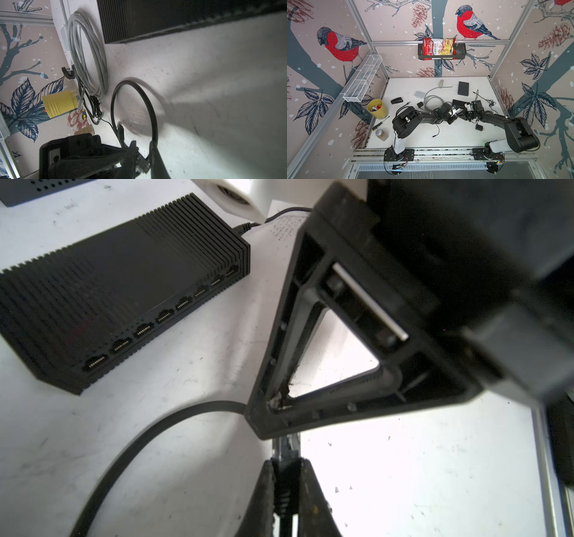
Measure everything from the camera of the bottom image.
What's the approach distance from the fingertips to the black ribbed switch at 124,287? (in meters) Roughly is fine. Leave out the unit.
0.06
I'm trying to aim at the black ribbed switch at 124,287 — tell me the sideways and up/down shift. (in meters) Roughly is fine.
0.09 to the left / 0.07 up
